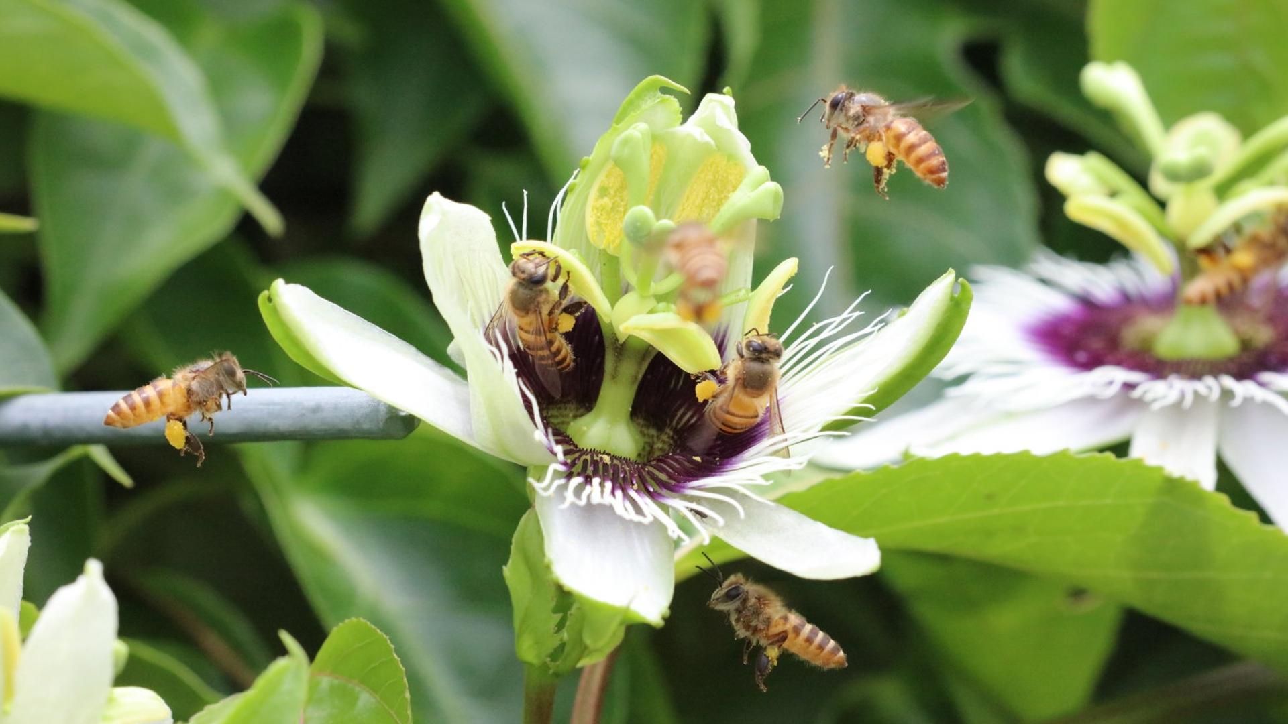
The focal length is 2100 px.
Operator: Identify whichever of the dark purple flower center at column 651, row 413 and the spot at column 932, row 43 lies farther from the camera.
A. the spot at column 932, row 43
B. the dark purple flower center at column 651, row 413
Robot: A
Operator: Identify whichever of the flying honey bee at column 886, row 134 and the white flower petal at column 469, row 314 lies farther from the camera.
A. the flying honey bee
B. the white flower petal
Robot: A
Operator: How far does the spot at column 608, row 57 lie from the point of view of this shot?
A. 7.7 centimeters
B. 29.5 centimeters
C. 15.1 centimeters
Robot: B
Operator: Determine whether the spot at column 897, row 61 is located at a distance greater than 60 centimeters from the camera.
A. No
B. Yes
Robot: A
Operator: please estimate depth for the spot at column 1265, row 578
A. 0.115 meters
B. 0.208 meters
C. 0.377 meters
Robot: B
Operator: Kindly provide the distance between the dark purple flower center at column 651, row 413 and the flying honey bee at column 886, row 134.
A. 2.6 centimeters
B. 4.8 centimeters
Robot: B
